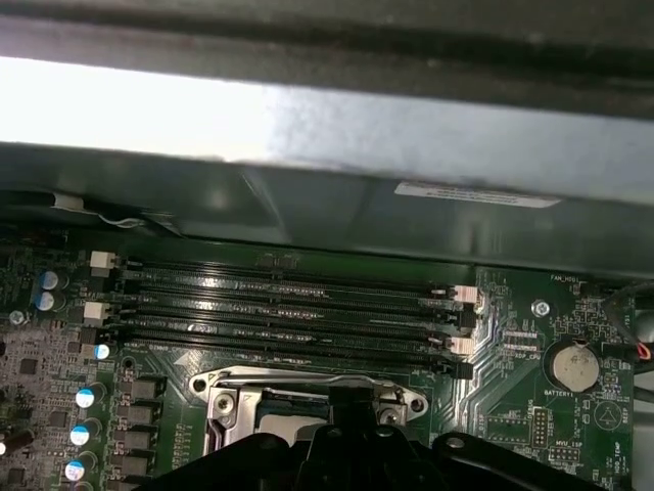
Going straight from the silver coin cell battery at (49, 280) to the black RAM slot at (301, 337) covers 109 millimeters.
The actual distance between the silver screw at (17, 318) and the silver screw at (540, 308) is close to 227 millimeters.
